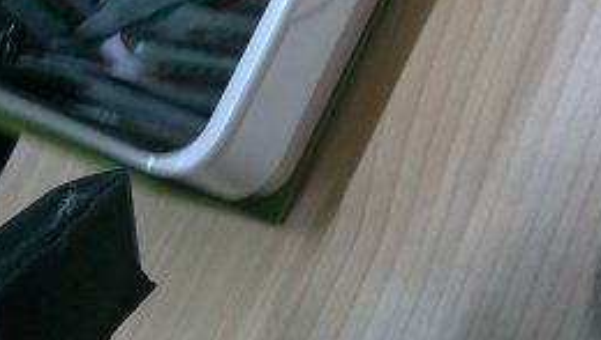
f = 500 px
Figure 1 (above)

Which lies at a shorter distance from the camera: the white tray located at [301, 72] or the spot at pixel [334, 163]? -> the white tray located at [301, 72]
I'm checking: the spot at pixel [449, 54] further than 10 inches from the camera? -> no
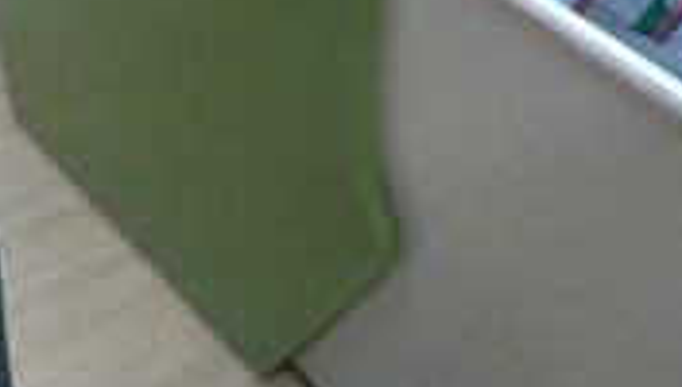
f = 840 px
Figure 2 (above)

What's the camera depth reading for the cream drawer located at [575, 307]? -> 3.8 inches
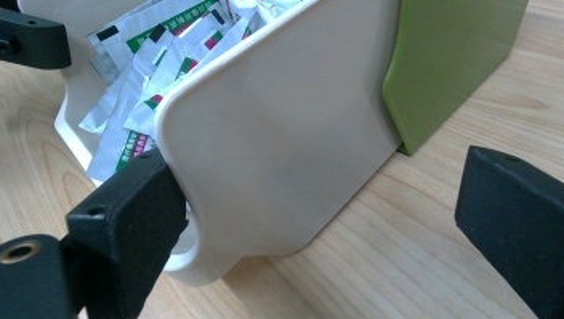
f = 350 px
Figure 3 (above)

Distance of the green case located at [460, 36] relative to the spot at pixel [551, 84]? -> 3.9 inches
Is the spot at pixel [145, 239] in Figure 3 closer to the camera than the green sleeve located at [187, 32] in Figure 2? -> yes
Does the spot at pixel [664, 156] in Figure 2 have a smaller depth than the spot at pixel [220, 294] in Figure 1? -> yes
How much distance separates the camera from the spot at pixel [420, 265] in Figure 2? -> 5.0 inches
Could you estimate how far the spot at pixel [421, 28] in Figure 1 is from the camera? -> 6.5 inches
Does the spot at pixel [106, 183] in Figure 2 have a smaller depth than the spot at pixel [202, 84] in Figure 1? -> no
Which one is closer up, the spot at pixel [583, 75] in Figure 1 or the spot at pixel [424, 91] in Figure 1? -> the spot at pixel [583, 75] in Figure 1
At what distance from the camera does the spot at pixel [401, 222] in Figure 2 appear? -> 5.0 inches
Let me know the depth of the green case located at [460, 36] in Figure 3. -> 6.2 inches
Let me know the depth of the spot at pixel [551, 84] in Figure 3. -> 8.3 inches
